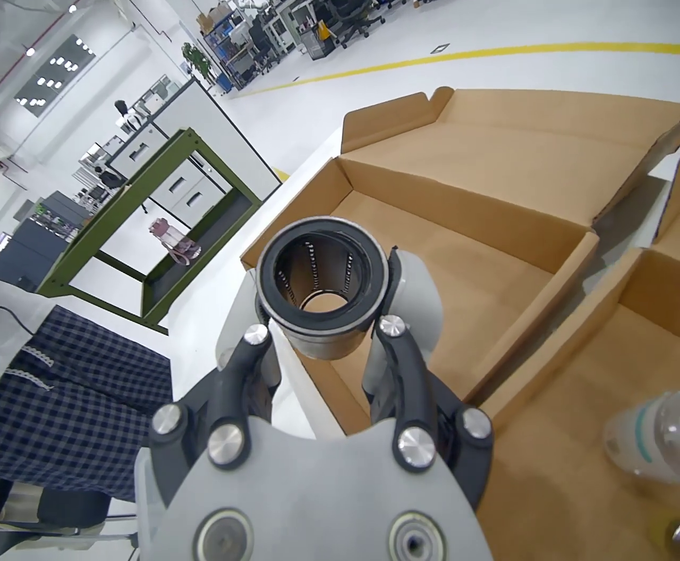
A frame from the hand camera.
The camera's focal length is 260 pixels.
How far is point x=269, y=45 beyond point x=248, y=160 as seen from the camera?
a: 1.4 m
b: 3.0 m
b: 3.0 m

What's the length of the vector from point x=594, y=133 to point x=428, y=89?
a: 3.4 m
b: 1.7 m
b: 1.7 m

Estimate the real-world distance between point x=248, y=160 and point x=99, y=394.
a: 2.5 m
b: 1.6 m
b: 1.6 m

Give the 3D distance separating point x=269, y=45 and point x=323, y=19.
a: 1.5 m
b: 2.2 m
b: 2.2 m

